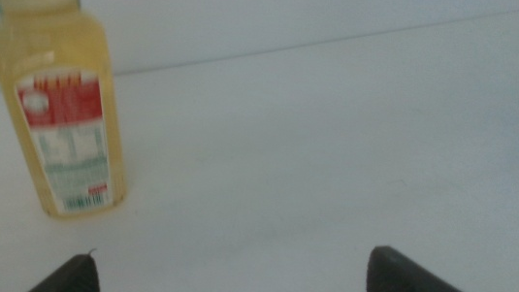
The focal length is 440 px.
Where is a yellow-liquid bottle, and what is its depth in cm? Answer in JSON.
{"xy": [47, 41], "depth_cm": 22.1}
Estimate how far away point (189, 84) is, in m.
0.444
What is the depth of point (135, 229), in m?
0.311
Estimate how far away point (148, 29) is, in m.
0.446
